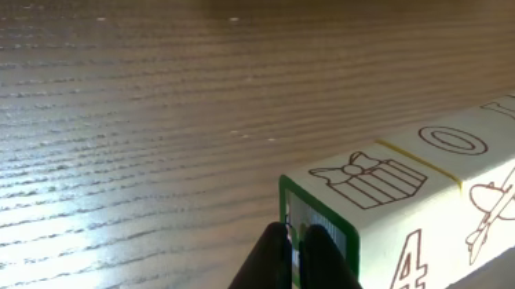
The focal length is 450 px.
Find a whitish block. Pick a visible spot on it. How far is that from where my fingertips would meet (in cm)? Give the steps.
Where the fingertips would meet: at (293, 247), depth ≈ 9.5 cm
Whitish block: at (427, 200), depth ≈ 9.7 cm
Forward = object depth − fingertip depth = 9.7 − 9.5 = 0.2 cm
Right of the fingertips ≈ 2.9 cm
Down from the fingertips ≈ -1.0 cm
Straight-line distance = √(forward² + right² + down²) = √(0.2² + 2.9² + (-1.0)²) = 3.1 cm
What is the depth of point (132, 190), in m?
0.175
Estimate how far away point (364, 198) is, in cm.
9.7
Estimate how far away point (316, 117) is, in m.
0.217
